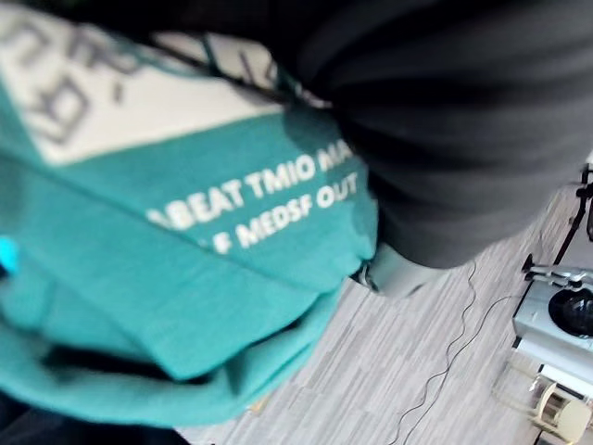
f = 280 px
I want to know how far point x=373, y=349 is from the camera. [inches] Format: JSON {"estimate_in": 50.1}
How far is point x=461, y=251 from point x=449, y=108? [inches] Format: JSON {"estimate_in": 1.5}
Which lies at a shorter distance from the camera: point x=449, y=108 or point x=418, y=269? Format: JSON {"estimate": "point x=449, y=108"}
